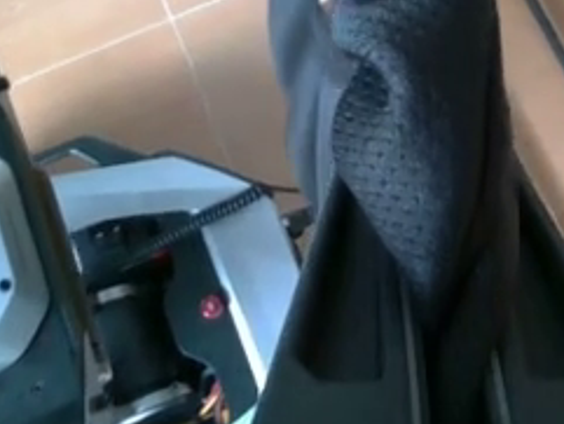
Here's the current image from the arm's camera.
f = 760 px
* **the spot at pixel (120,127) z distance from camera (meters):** 1.3
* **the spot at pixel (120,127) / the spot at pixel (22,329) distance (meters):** 0.9
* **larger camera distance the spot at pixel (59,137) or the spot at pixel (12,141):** spot at pixel (59,137)
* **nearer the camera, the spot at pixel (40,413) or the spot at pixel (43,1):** spot at pixel (40,413)
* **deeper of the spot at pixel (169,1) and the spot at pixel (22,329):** spot at pixel (169,1)
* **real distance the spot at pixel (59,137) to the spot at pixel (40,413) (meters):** 0.9
